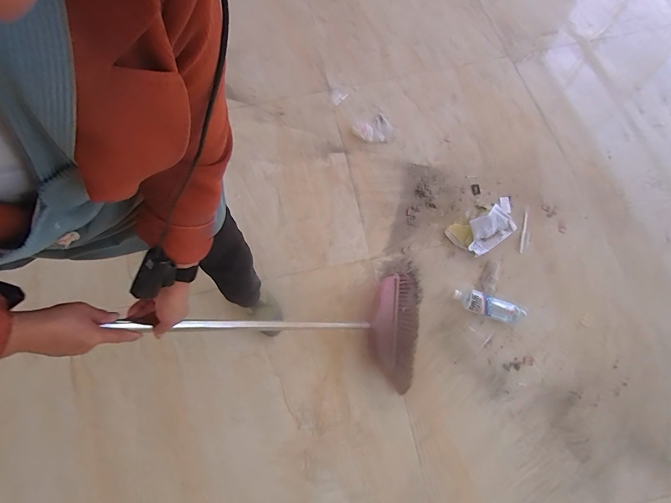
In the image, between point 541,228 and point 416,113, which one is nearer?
point 541,228

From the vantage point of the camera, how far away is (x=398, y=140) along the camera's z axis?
4.243ft

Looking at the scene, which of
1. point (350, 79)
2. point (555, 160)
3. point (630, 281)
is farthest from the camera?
point (350, 79)

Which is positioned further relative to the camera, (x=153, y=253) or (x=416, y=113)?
(x=416, y=113)

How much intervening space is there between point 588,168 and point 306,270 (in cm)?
107.2

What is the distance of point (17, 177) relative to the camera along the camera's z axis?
0.24m

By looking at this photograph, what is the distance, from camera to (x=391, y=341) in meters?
1.01

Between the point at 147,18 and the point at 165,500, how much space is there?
1161 millimetres

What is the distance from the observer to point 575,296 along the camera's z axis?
1028 millimetres

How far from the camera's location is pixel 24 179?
24.8cm

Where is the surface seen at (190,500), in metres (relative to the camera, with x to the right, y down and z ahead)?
(-0.398, 0.685, 0.918)

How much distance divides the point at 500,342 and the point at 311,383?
582 millimetres

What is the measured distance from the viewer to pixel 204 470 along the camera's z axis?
94.5 centimetres

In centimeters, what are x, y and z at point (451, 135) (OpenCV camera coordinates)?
(44.5, -44.6, 127.8)

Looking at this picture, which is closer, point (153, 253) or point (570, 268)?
point (153, 253)

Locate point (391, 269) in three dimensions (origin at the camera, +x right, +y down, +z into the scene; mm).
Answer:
(186, 60, 1110)

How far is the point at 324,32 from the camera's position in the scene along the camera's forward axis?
1538 millimetres

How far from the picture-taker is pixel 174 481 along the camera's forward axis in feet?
3.07

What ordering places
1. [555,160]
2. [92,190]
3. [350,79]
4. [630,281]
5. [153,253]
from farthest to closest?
[350,79] → [555,160] → [630,281] → [153,253] → [92,190]

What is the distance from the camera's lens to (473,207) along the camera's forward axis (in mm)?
1169

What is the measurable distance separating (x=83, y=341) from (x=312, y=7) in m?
1.78

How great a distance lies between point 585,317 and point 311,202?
3.108 feet

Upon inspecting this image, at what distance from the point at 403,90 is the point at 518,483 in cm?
137.2
